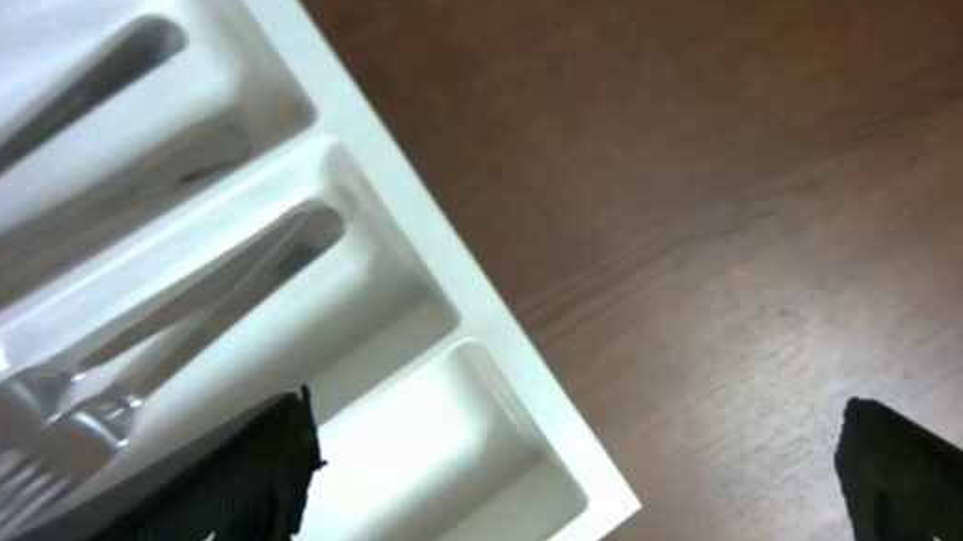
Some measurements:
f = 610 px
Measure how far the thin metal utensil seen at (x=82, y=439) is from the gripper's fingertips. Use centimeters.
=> About 28.0 centimeters straight-line.
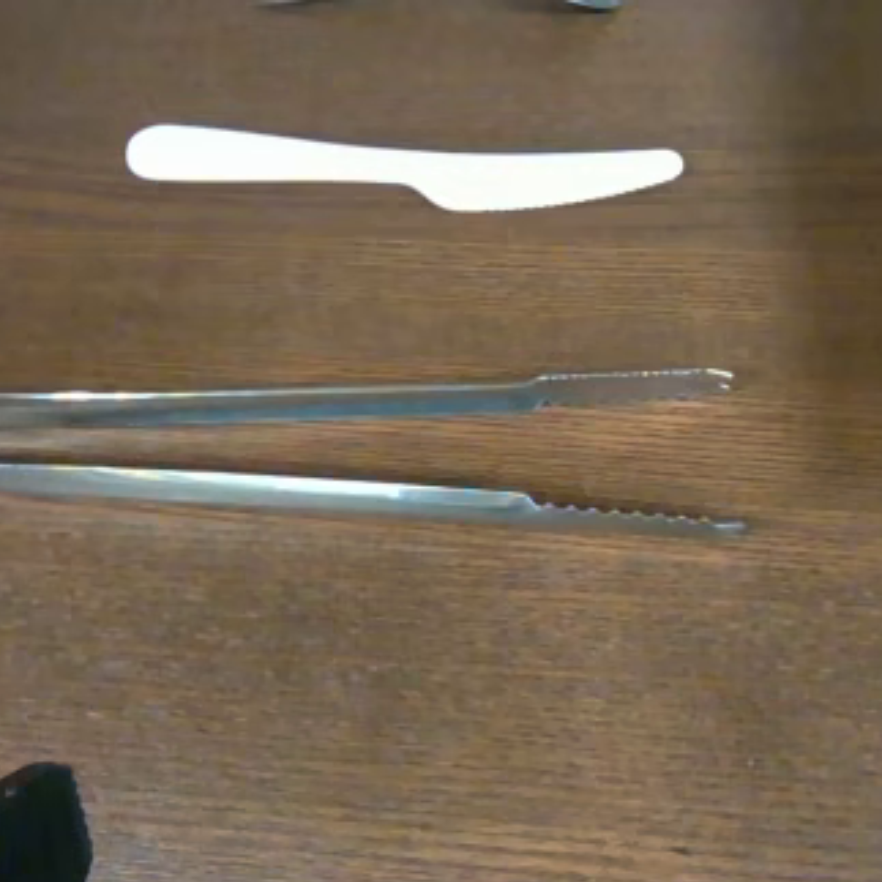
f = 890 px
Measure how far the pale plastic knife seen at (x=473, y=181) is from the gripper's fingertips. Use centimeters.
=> About 21.4 centimeters straight-line.
